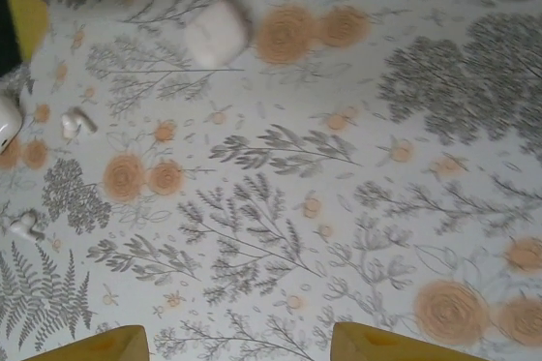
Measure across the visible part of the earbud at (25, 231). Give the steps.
Real size ≈ 2.4 cm
Endpoints: (20, 217), (30, 241)
Size in the image = sqrt((30 - 20)^2 + (241 - 217)^2) = 26 px
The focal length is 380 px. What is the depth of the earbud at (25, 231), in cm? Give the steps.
Distance = focal length * real size / size in the image = 380 * 2.4 / 26 = 35.1 cm
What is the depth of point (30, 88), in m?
0.369
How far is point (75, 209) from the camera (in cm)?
34.0
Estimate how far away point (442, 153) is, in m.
0.239
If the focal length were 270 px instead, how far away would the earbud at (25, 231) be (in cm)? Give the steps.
Distance = focal length * real size / size in the image = 270 * 2.4 / 26 = 24.9 cm
